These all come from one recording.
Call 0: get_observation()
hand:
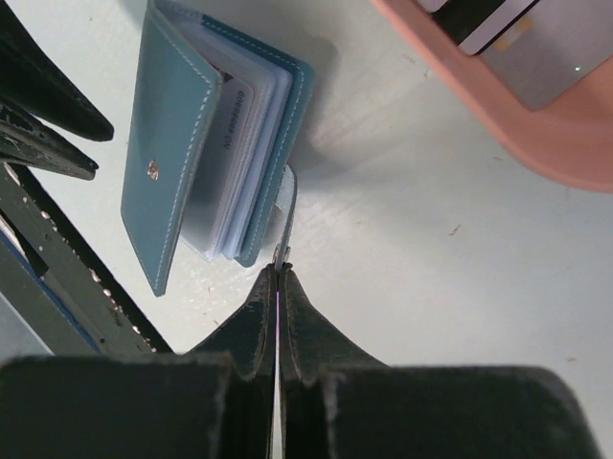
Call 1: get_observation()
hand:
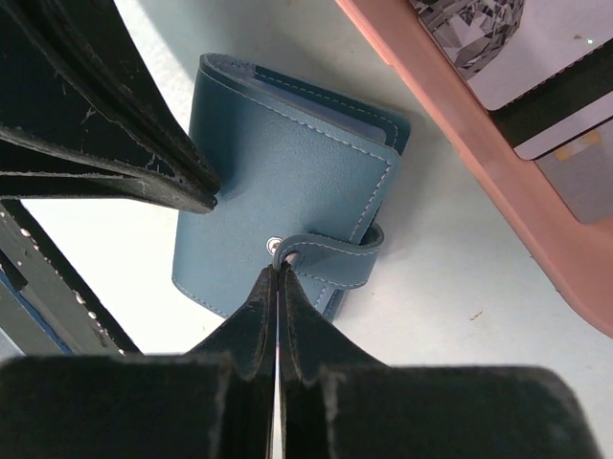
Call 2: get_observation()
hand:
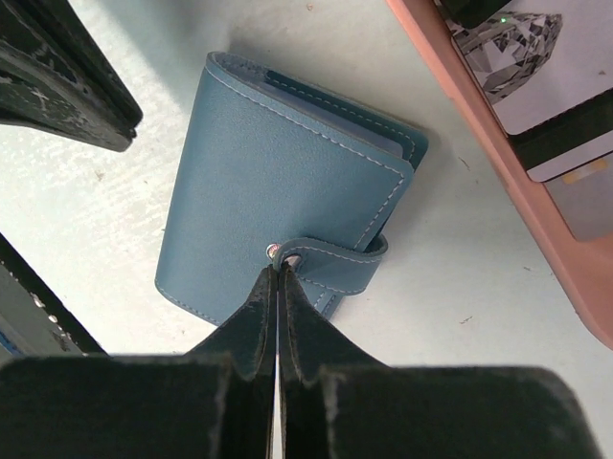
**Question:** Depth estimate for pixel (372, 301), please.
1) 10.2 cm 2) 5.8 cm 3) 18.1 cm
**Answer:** 3

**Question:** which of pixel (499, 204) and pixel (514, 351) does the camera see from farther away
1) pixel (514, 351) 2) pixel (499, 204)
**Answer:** 1

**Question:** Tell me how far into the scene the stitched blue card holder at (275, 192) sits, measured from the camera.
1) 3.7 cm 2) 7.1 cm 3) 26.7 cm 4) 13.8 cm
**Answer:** 4

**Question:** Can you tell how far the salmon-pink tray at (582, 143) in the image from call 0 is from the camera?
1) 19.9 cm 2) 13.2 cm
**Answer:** 2

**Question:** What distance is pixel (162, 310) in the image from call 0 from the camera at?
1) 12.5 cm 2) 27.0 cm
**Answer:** 2

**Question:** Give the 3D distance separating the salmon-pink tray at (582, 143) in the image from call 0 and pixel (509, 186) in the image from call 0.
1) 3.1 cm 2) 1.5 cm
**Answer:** 1

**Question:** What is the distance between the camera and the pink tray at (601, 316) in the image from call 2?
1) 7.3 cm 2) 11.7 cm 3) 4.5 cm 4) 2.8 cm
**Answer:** 2

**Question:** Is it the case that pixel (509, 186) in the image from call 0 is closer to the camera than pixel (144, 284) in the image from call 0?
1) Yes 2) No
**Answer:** 1

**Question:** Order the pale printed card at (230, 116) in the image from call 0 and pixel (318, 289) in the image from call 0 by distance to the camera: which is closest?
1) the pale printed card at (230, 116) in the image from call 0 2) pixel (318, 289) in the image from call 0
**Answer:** 1

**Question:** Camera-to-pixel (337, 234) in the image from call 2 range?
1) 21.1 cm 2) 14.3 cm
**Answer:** 2

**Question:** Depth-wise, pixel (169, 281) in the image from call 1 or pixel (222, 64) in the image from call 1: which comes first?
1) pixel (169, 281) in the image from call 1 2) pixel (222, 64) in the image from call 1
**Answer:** 2

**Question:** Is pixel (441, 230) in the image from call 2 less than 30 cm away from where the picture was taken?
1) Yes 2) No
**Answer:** 1

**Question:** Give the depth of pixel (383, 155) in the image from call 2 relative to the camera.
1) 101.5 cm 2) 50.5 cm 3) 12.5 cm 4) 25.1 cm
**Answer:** 3

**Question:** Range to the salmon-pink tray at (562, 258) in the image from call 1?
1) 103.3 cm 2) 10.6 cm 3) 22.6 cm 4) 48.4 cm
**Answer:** 2

